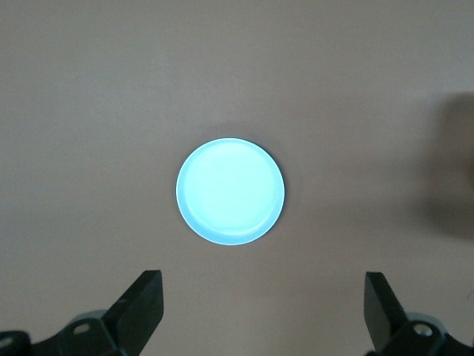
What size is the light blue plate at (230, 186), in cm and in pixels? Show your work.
Actual size ≈ 18.7 cm
Edges: (192, 153), (268, 230)
Size in pixels = √((268 - 192)² + (230 - 153)²) = 108 px
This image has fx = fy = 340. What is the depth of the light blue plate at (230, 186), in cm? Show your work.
Distance from the camera = focal length × actual size / size in pixels = 340 × 18.7 / 108 = 58.9 cm
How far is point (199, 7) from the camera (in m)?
0.58
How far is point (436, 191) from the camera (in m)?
0.60
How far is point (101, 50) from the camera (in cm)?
58.7
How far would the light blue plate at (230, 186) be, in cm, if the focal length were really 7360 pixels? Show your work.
Distance from the camera = focal length × actual size / size in pixels = 7360 × 18.7 / 108 = 1274.4 cm
